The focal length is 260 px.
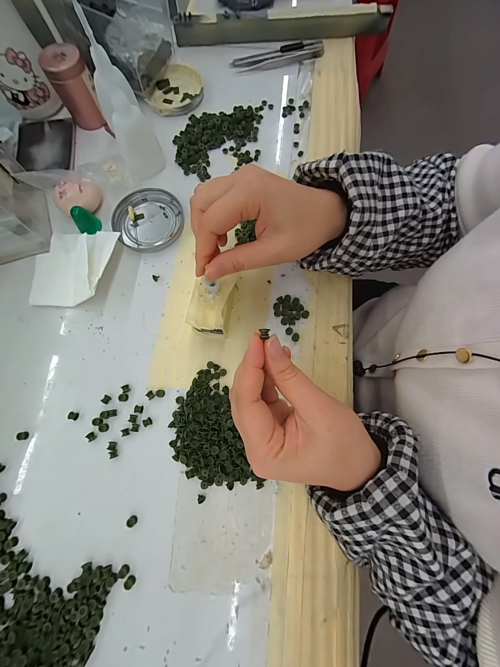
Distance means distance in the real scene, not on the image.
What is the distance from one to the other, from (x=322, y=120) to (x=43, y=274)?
0.389 m

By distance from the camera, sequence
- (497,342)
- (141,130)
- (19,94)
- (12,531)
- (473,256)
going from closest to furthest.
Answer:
1. (497,342)
2. (473,256)
3. (12,531)
4. (141,130)
5. (19,94)

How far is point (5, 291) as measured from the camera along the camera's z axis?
287 millimetres

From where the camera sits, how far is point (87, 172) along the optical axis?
1.007ft

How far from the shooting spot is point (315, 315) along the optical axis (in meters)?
0.277

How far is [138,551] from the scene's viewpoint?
22.7 cm

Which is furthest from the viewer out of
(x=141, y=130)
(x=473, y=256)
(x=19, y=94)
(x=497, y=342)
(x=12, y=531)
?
(x=19, y=94)

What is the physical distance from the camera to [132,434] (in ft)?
0.811

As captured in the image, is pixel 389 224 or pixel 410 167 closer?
pixel 389 224

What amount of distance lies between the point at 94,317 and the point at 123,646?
28.1 centimetres

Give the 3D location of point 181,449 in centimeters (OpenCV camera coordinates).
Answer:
(-6.2, 10.5, 23.9)

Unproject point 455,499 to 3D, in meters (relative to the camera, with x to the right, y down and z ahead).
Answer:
(0.139, 0.112, 0.178)

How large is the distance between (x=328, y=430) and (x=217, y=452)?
0.111 meters

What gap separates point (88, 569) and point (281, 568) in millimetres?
160

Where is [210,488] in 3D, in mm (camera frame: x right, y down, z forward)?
(-35, 138, 236)

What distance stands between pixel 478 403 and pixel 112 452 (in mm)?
290

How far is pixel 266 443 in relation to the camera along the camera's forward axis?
156 millimetres

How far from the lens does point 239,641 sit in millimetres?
209

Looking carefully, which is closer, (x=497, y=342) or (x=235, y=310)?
(x=497, y=342)

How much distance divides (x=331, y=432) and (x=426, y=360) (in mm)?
115

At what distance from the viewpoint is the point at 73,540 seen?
0.228 meters

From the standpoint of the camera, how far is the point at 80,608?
209mm

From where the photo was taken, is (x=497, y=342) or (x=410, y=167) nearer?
(x=497, y=342)
